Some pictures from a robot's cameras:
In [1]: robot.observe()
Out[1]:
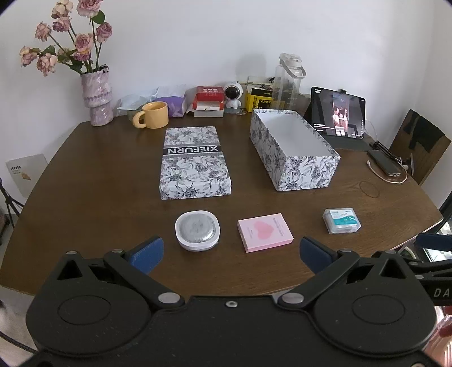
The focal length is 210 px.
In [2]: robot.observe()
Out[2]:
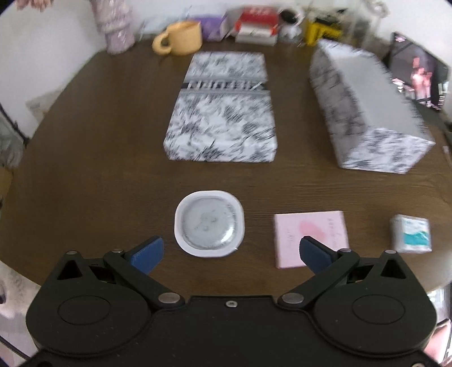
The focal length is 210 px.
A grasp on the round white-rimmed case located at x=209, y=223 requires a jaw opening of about 3.2 inches.
